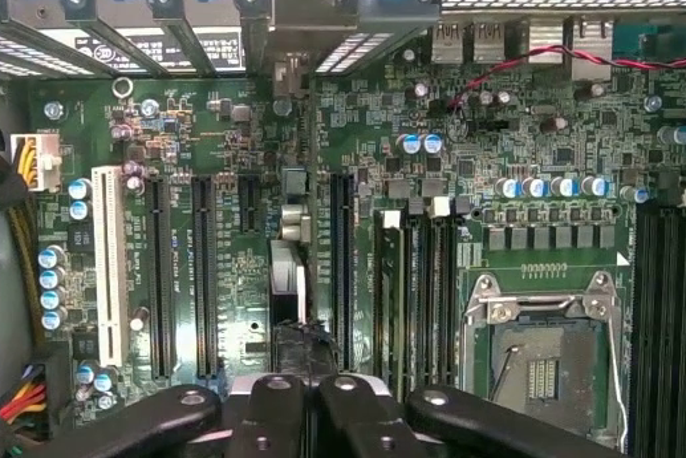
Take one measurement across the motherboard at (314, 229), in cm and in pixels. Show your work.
Actual size ~ 27.4 cm
Edges: (38, 217), (635, 243)
Size in the image = sqrt((635 - 38)**2 + (243 - 217)**2) = 598 px
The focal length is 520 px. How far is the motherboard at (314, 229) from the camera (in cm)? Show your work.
Depth = focal length * actual size / size in the image = 520 * 27.4 / 598 = 23.8 cm
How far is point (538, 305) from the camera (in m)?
0.239
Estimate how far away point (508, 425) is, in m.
0.092
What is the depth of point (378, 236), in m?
0.235
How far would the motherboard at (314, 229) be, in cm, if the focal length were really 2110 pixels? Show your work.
Depth = focal length * actual size / size in the image = 2110 * 27.4 / 598 = 96.7 cm
